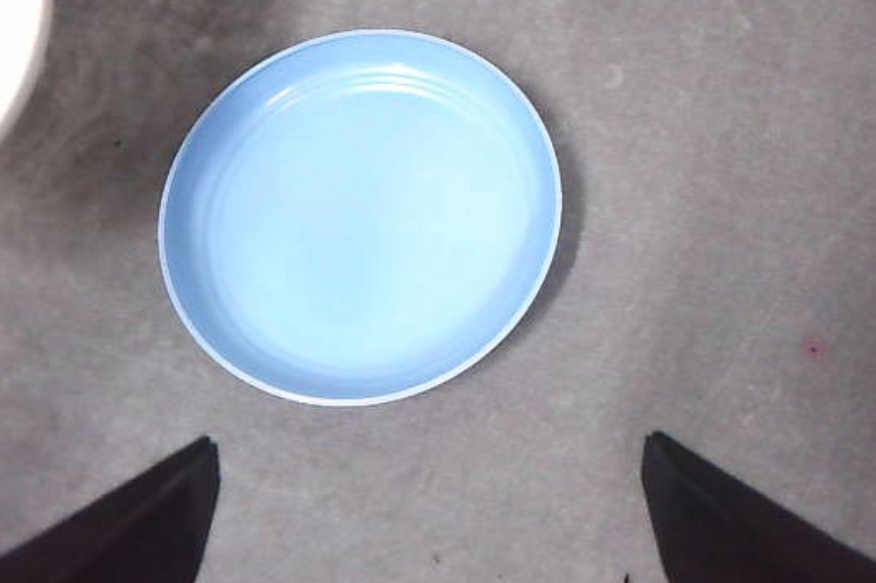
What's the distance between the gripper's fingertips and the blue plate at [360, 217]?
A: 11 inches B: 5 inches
A
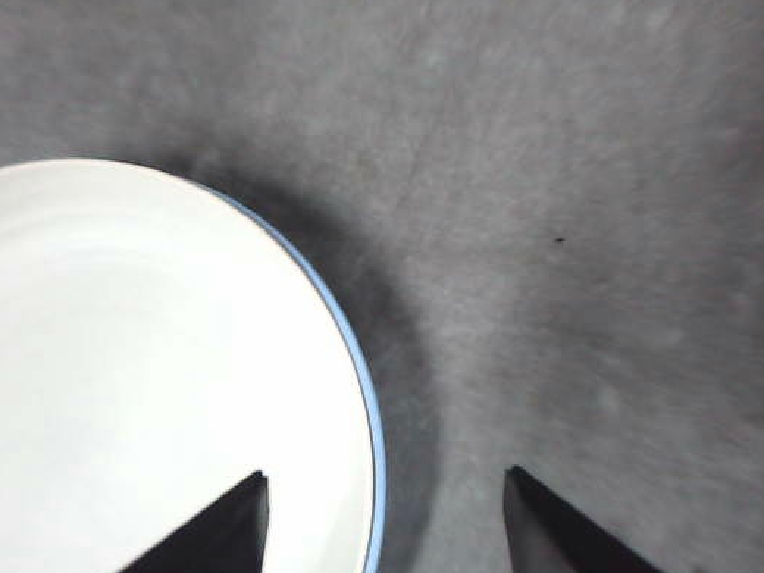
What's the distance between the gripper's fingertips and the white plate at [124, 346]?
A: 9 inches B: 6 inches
B
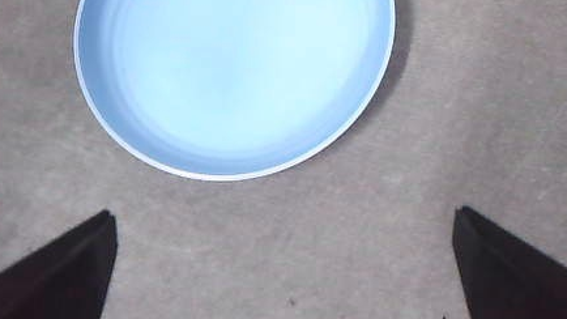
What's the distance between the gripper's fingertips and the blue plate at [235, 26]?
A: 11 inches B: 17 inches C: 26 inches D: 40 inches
A
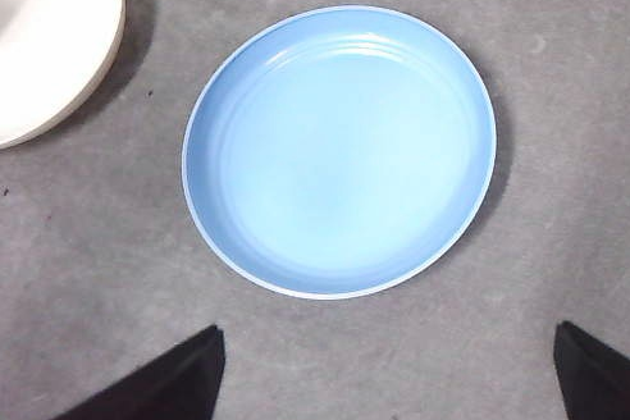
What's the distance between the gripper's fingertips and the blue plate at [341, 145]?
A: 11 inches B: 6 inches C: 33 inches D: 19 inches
A
